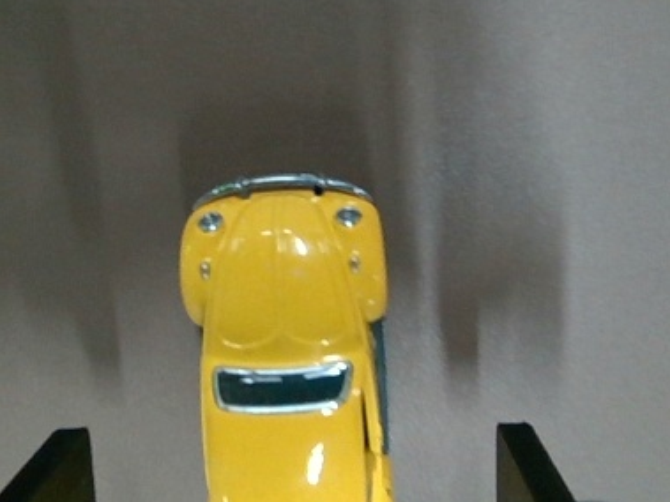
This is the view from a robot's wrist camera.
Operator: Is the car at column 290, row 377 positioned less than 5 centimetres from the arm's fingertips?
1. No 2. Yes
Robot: 2. Yes
